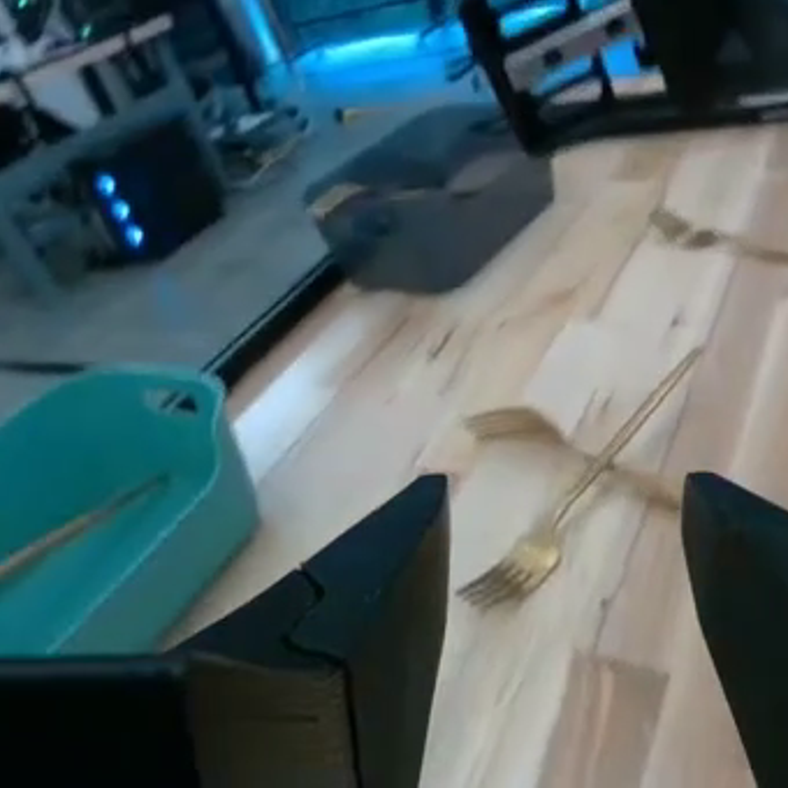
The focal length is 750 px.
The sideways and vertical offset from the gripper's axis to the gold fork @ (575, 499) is 2.6 centimetres right and 12.5 centimetres down.
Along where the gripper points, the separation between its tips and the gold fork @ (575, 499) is 22.7 centimetres.
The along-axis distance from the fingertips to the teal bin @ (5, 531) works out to 25.7 centimetres.
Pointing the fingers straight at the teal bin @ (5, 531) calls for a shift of 28.2 centimetres left and 16.3 centimetres down.
